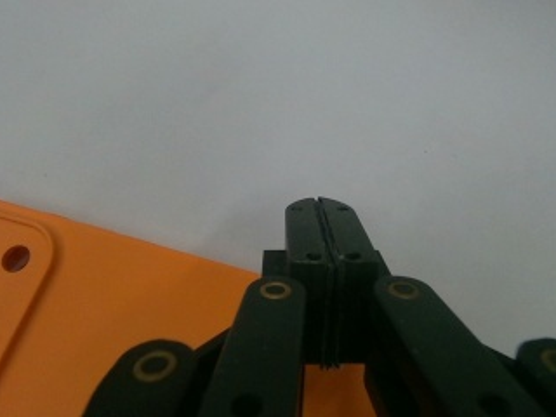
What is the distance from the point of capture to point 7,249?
0.107 m

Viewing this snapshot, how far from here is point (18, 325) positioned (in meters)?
0.099

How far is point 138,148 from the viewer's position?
0.135m

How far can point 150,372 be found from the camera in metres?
0.052

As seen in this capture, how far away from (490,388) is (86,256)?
0.102m

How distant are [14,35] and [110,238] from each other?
11.1 cm

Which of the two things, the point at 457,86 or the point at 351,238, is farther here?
the point at 457,86

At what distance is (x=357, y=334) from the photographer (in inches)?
2.85

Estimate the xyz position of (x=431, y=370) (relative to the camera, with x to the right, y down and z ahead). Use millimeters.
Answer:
(19, 20, 47)

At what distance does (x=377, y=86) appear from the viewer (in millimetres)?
145

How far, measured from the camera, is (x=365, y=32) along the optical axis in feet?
0.509

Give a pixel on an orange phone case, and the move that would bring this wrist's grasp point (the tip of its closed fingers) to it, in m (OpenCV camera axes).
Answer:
(82, 294), offset (-0.063, 0.016, -0.010)

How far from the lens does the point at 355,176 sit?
0.130 m

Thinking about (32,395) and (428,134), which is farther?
(428,134)

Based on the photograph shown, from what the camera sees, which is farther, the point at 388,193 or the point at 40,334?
the point at 388,193

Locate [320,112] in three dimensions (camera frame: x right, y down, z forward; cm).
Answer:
(1.6, -3.6, 14.0)

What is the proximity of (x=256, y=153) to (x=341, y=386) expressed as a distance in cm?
8.1
